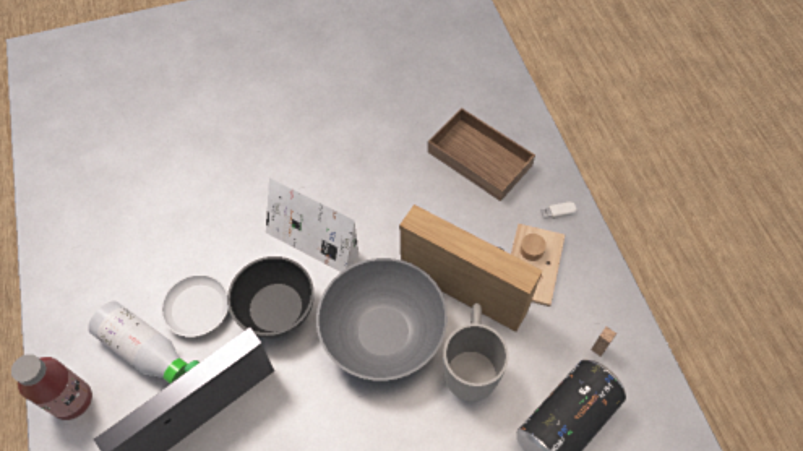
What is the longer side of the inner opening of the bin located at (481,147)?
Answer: 125 mm
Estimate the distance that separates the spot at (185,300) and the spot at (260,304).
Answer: 96 mm
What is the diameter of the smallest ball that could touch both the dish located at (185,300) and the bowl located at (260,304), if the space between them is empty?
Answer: 12 mm
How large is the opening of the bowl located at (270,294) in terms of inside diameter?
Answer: 98 mm
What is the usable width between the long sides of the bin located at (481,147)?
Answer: 73 mm
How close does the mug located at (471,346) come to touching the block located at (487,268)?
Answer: 11 mm
